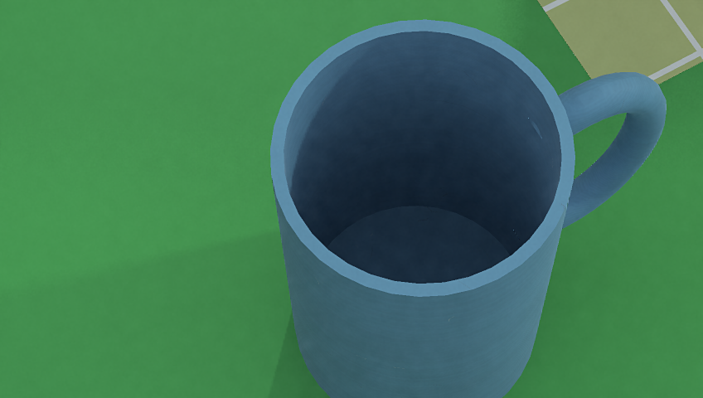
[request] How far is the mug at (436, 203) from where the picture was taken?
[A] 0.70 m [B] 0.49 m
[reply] B
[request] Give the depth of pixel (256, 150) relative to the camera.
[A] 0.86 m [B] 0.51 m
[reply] B
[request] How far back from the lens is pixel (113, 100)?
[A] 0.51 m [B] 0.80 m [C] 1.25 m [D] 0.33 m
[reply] A
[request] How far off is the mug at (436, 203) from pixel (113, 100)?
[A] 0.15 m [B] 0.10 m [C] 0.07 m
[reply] B
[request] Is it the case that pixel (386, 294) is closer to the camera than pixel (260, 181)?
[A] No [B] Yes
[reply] B
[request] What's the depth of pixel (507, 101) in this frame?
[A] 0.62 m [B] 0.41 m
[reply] B
